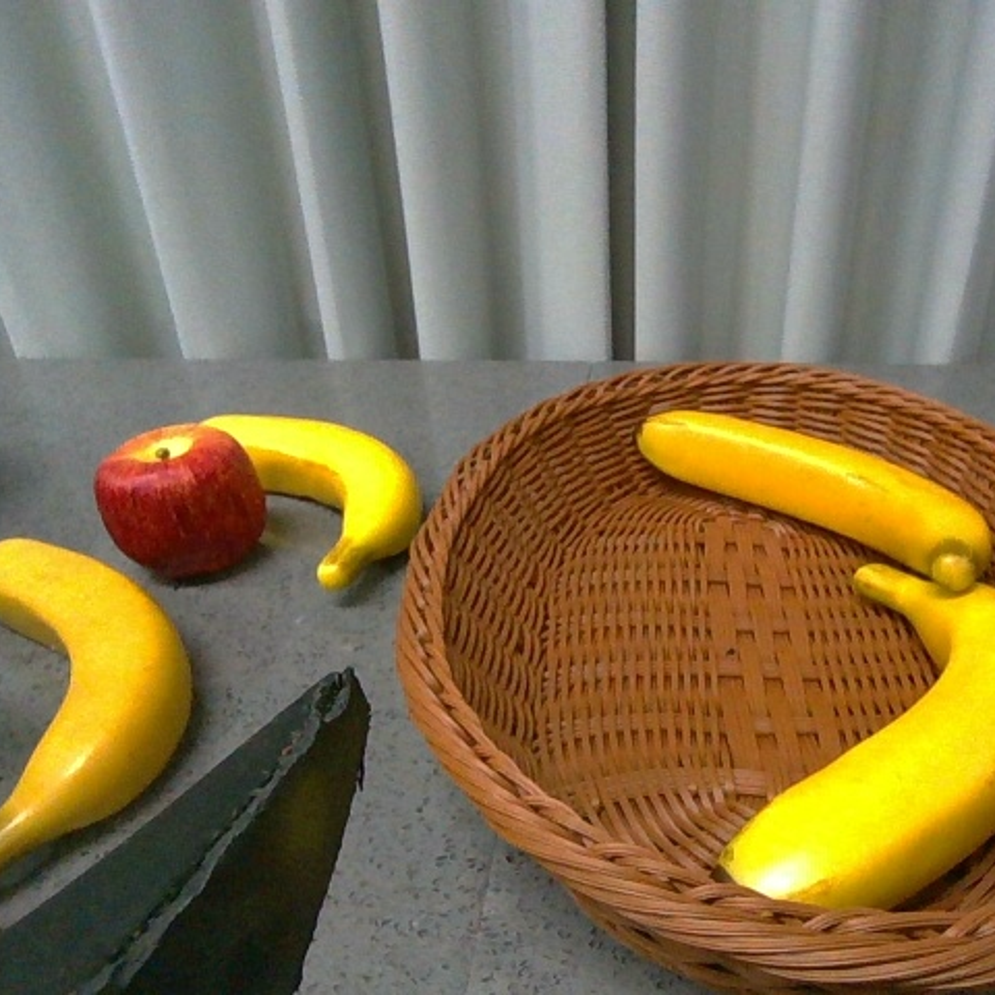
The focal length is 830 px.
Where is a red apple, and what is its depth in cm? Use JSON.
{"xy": [181, 498], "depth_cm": 36.7}
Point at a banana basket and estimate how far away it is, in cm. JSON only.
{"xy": [637, 651], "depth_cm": 33.0}
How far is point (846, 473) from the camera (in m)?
0.380
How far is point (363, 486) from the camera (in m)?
0.408
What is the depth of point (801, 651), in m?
0.330
